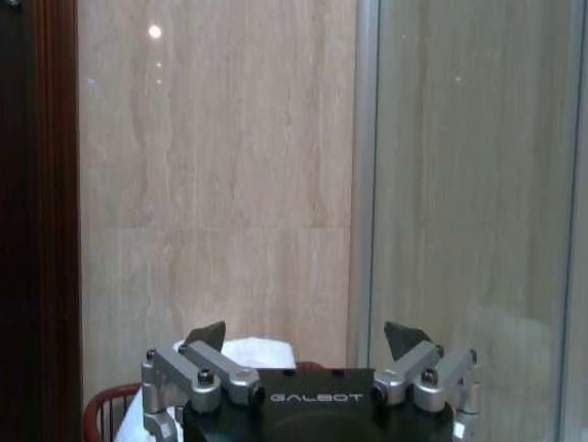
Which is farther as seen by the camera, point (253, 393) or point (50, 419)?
point (50, 419)

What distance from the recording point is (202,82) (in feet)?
1.891

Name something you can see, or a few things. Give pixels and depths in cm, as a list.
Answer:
- white towel (256,353): 55.1 cm

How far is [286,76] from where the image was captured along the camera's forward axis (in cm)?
62.9

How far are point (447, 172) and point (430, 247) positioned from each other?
0.298ft

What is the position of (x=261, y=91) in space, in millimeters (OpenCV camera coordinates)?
(-61, -179, 614)

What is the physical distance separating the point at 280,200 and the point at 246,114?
13.5cm

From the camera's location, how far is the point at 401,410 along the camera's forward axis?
12.2 cm

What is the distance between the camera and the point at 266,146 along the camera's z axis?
0.622 m

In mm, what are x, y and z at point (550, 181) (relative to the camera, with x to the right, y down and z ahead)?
(277, -32, 360)

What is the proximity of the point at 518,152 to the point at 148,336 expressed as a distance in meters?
0.582

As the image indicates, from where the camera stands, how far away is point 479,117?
44.5 centimetres

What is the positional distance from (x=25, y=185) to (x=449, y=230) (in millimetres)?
711

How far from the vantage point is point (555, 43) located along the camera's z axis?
359 mm

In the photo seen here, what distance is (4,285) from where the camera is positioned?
574 millimetres

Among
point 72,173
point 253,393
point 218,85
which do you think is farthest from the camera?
point 218,85

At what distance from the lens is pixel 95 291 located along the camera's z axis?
1.751 feet

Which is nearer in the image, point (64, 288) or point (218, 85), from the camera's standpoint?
point (64, 288)
